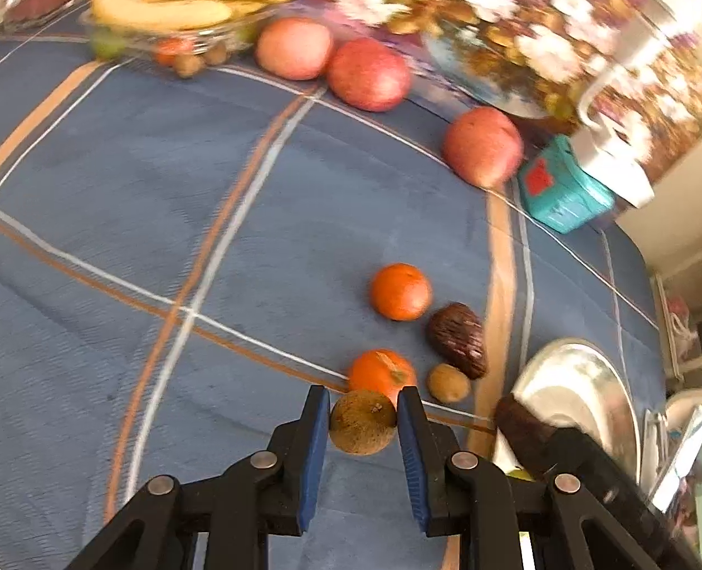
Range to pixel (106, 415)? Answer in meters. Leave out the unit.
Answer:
0.134
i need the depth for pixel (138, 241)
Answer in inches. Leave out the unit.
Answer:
6.9
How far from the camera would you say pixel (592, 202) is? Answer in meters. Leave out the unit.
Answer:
0.291
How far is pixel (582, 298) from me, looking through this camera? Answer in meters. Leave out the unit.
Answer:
0.311
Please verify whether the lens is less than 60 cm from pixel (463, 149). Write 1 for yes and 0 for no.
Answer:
1
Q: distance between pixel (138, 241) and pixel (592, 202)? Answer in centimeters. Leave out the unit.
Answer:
40.5
